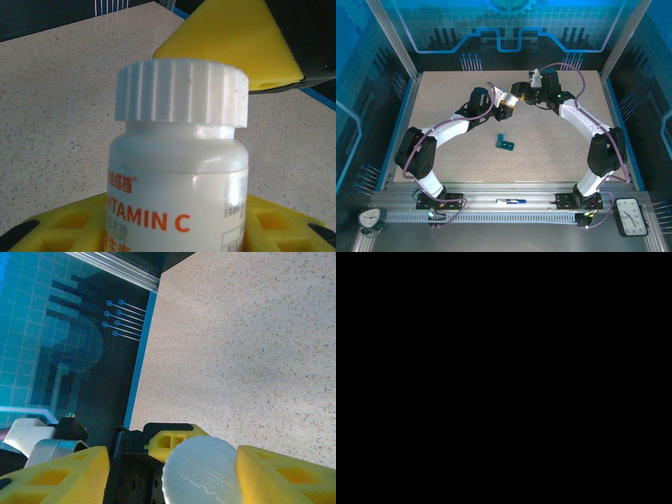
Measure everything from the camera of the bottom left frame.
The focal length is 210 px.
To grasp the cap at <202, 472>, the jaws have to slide right.
